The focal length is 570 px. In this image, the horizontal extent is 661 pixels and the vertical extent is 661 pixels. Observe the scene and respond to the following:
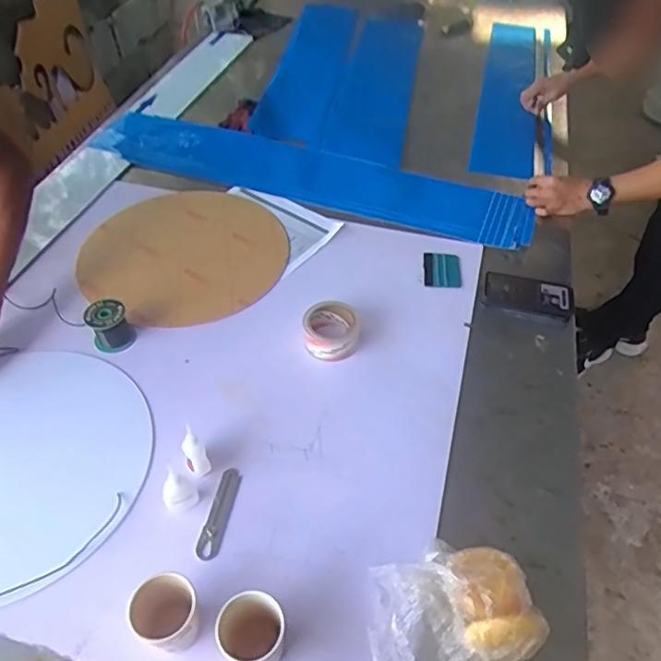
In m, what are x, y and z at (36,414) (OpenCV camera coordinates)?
(-0.560, 0.161, 1.084)

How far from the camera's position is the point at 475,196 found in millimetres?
1285

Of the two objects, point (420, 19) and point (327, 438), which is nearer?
point (327, 438)

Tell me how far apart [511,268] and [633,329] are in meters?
0.965

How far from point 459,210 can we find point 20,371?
94.0 centimetres

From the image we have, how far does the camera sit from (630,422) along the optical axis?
1798 millimetres

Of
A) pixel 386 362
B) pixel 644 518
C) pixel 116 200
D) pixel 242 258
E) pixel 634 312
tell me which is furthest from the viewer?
pixel 634 312

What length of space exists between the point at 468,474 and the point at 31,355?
78.0 cm

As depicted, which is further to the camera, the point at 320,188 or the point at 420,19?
the point at 420,19

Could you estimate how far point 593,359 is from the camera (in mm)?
1868

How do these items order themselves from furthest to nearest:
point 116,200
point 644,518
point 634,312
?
1. point 634,312
2. point 644,518
3. point 116,200

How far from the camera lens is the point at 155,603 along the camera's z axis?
640 mm

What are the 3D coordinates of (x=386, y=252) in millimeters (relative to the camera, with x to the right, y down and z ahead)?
(113, -158, 1153)

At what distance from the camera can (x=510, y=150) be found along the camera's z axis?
1.744m

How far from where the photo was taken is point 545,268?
1.116 metres

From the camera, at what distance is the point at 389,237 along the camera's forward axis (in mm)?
1183

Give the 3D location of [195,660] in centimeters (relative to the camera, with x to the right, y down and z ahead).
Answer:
(-16.4, 40.1, 69.2)

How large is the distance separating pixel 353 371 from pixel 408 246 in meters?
0.323

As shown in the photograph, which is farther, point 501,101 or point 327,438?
point 501,101

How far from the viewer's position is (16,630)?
0.711 metres

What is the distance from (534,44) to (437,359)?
4.356ft

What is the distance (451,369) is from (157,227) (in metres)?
0.620

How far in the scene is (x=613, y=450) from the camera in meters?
1.726
